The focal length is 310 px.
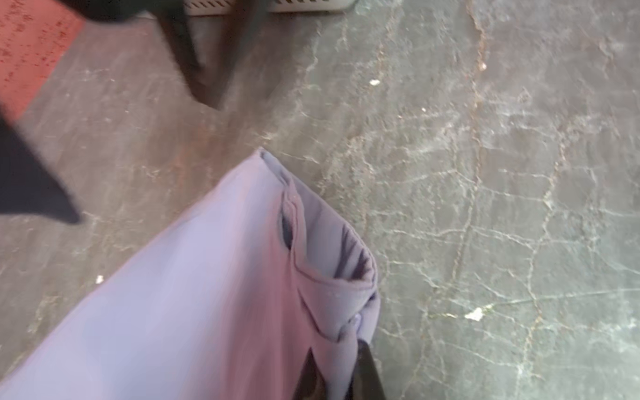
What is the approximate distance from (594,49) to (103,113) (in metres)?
0.40

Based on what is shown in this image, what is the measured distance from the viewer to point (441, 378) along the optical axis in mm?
135

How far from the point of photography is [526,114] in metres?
0.16

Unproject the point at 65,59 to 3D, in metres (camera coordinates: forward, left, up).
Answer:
(0.404, 0.317, 0.165)

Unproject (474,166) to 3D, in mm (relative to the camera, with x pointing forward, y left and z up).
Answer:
(159, -80, 16)

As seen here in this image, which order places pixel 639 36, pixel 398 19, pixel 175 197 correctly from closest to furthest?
pixel 639 36 < pixel 398 19 < pixel 175 197

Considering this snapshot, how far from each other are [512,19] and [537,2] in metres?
0.02

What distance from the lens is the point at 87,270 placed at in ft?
0.82

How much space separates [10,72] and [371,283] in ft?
1.68

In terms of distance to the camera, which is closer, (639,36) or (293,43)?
(639,36)

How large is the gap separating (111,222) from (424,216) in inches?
9.33

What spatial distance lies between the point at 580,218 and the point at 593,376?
58mm

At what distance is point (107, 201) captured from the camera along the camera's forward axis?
0.27 metres

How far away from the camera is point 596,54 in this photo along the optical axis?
15.2 cm

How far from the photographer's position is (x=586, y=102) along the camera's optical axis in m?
0.15

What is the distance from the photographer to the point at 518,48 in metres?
0.17

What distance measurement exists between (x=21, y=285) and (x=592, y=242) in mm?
387

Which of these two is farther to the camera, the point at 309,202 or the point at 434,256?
the point at 309,202

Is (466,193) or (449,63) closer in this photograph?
(466,193)

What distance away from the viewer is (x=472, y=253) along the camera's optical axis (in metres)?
0.15

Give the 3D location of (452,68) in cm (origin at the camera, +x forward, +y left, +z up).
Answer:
(18.3, -8.0, 7.4)

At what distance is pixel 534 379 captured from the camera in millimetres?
123

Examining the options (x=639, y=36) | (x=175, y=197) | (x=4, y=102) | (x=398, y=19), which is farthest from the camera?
(x=4, y=102)
